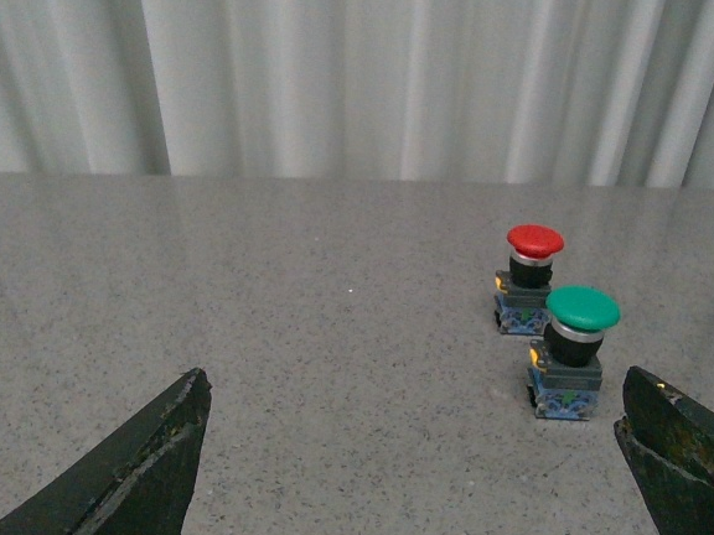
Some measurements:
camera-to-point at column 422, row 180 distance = 66.9 cm
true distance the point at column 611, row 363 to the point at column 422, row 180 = 39.1 cm
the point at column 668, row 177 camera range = 65.0 cm
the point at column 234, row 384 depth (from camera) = 31.4 cm
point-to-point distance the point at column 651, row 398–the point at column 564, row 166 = 64.5 cm
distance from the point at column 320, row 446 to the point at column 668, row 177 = 61.7 cm
